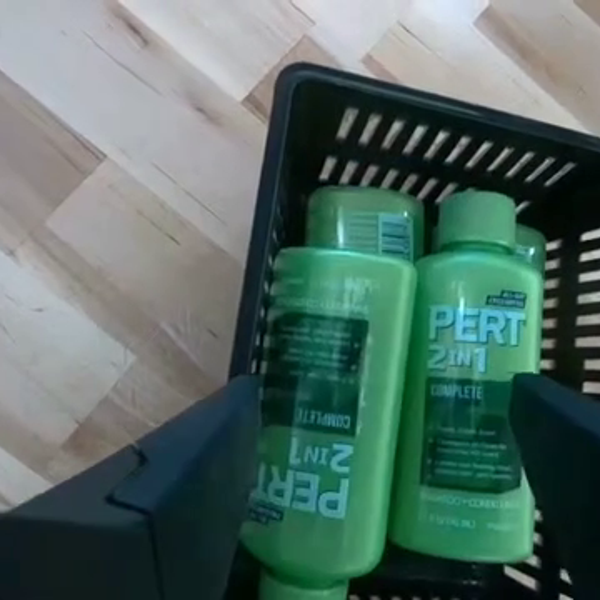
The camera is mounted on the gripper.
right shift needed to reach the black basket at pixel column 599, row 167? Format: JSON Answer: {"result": true}
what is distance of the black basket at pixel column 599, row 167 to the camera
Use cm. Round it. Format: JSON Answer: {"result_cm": 16}
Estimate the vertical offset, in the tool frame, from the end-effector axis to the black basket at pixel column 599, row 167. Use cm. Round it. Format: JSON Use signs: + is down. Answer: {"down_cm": -4}
